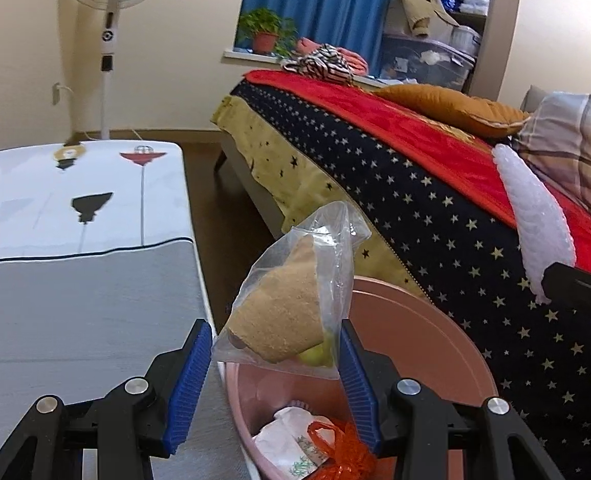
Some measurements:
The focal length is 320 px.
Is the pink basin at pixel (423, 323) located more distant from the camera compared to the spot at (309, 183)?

no

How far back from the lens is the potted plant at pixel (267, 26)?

57.9 inches

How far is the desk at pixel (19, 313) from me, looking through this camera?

7.0 inches

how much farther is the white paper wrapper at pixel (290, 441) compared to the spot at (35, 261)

4.4 inches

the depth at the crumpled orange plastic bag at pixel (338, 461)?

12.6 inches

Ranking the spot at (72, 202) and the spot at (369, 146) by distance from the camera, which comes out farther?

the spot at (369, 146)

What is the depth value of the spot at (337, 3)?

73.1 inches

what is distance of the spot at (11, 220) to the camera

10.4 inches

